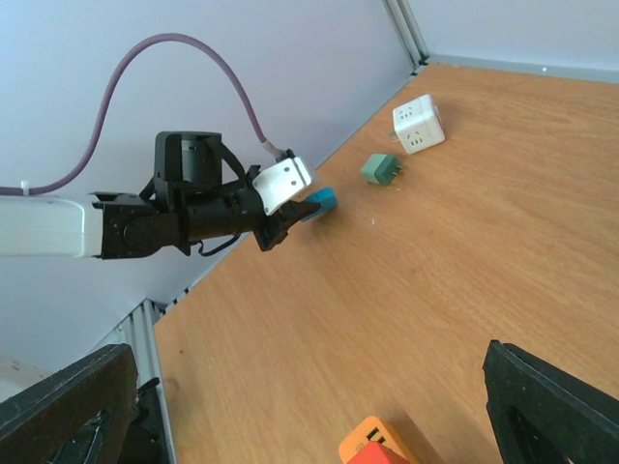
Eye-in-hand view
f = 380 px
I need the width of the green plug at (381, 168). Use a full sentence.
The green plug at (381, 168) measures 46 millimeters across.
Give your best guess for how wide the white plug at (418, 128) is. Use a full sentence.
The white plug at (418, 128) has a width of 61 millimeters.
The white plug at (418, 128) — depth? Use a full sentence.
The distance between the lens and the white plug at (418, 128) is 529 millimeters.
